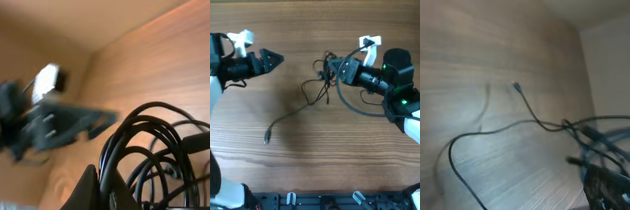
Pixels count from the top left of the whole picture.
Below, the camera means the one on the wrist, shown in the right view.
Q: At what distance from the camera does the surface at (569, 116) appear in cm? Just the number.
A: 67.1
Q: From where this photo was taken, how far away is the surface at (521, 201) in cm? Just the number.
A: 37.6
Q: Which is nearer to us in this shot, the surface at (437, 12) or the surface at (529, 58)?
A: surface at (437, 12)
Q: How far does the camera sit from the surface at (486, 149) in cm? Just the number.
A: 31.5
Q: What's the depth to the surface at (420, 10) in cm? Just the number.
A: 24.7
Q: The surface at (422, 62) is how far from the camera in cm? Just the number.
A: 23.8
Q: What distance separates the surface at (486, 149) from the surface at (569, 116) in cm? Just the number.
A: 41.6
